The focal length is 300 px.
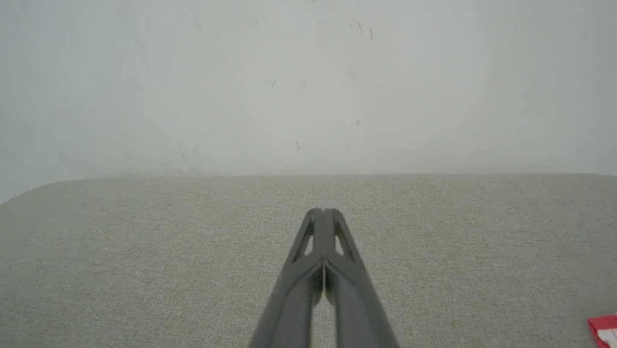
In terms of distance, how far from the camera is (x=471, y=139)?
0.543 meters

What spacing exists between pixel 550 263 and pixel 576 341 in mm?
81

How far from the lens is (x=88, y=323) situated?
255 mm

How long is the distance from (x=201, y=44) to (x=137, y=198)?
28.9cm

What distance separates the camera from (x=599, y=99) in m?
0.467

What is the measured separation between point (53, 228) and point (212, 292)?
11.26 inches

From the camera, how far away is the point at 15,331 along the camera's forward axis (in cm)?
25.6

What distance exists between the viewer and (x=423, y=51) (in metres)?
0.483

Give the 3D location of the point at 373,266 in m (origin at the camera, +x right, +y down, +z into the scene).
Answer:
(0.061, 0.087, 0.276)

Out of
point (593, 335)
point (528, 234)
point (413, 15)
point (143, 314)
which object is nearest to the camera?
point (593, 335)

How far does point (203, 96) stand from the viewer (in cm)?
59.1

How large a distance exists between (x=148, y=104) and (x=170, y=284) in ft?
1.522

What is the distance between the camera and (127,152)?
2.280 feet

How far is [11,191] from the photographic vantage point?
0.840m

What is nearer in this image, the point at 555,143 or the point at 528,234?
the point at 528,234

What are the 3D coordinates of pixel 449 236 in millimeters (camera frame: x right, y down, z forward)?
(149, 66, 304)

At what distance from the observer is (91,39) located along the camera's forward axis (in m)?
0.570

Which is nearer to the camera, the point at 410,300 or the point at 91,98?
the point at 410,300

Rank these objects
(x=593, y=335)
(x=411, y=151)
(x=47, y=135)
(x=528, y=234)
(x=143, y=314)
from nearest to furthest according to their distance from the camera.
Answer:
(x=593, y=335)
(x=143, y=314)
(x=528, y=234)
(x=411, y=151)
(x=47, y=135)

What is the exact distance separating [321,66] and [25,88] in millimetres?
652

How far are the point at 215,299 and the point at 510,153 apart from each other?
1.859 feet

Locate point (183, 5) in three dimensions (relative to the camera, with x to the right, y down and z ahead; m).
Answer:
(-0.212, -0.285, 0.511)

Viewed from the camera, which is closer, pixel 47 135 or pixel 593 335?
pixel 593 335
